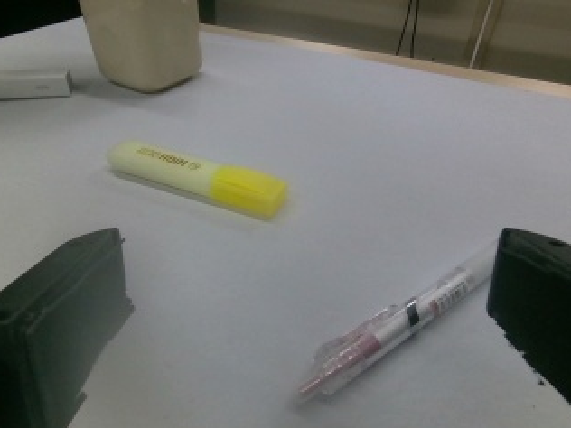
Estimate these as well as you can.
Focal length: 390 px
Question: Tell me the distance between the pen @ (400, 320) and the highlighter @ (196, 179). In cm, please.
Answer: 13.6 centimeters.

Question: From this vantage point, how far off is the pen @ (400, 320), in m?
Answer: 0.159 meters.

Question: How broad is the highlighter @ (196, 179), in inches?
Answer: 0.9 inches.

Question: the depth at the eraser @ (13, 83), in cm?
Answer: 34.0 centimeters.

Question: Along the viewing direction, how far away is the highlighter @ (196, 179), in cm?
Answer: 23.1 centimeters.

